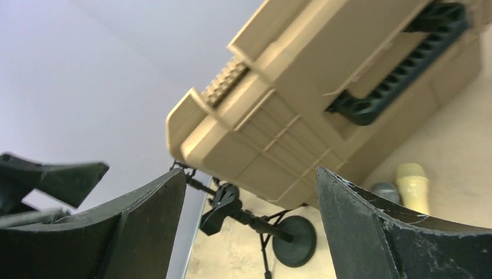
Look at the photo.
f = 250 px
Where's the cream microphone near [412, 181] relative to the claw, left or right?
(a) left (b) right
b
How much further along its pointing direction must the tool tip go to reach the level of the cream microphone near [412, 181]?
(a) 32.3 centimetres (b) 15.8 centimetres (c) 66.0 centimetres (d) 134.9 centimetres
b
